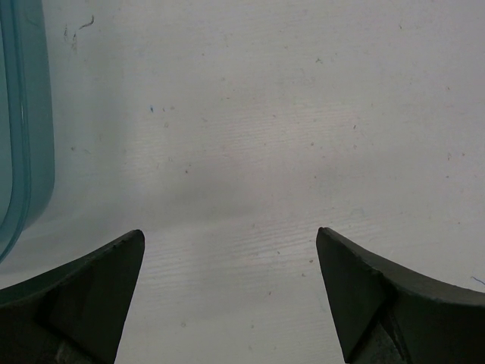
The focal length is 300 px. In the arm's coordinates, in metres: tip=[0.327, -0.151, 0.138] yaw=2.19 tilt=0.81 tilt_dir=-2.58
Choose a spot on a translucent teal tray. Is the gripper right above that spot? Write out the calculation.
Translucent teal tray: at (26, 109)
Going straight down, the gripper lands at: (228, 205)
Error right in the picture ≈ -0.125 m
Error up in the picture ≈ 0.069 m
Picture right, in the arm's axes = (cos(yaw), sin(yaw)) = (cos(2.19), sin(2.19)) = (-0.580, 0.814)
Picture up, in the arm's axes = (-sin(yaw), cos(yaw)) = (-0.814, -0.580)
Move = error right × picture right + error up × picture up = -0.125 × (-0.580, 0.814) + 0.069 × (-0.814, -0.580) = (0.016, -0.142) m
Goal = tip + move = (0.327, -0.151) + (0.016, -0.142) = (0.343, -0.293) m
Distance to move = √(0.016² + (-0.142)²) = 0.143 m
Lined up (within 0.02 m)? 0.143 ≥ 0.02, so no
